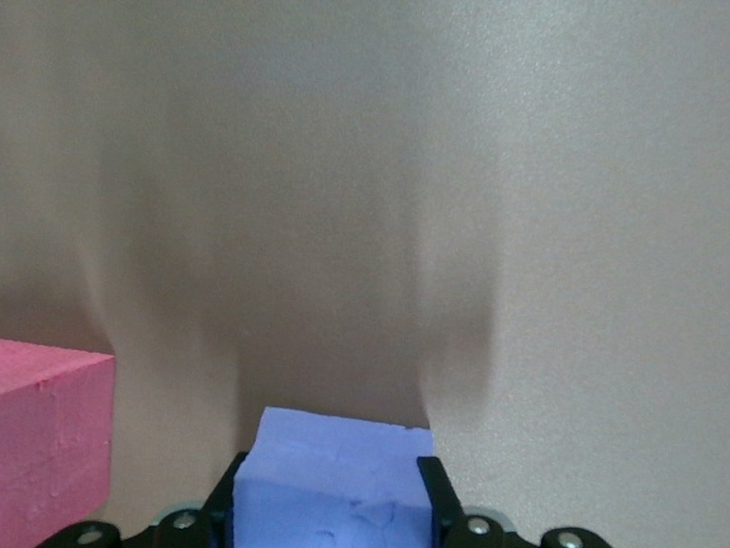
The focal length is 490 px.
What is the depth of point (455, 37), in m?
0.17
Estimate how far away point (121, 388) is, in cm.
19.1
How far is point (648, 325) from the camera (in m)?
0.17
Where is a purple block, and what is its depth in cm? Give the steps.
Position in the image: (330, 520)
Endpoints: (233, 506), (431, 535)
Apparent span = √((431 - 233)² + (535 - 506)²) = 200 px
Actual span ≈ 5.0 cm
Depth = focal length × actual span / apparent span = 490 × 5.0 / 200 = 12.2 cm
